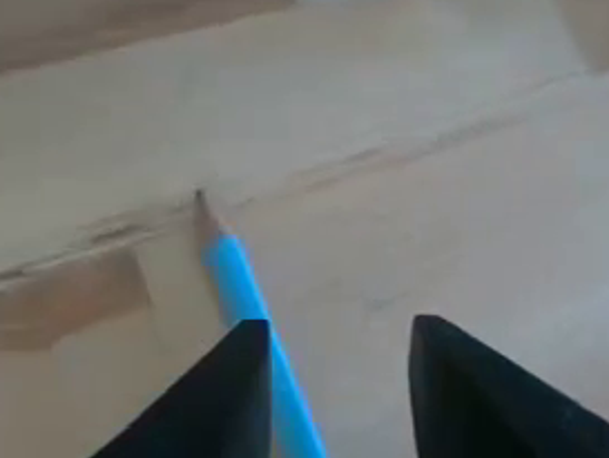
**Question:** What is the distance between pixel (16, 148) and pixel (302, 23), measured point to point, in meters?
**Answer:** 0.073 m

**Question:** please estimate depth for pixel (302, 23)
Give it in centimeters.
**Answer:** 17.4 cm

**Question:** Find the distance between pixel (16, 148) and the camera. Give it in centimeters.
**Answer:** 14.5 cm

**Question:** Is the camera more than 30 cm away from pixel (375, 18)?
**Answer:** No

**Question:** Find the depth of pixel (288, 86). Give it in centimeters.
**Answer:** 16.8 cm

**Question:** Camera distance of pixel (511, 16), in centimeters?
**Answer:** 19.5 cm

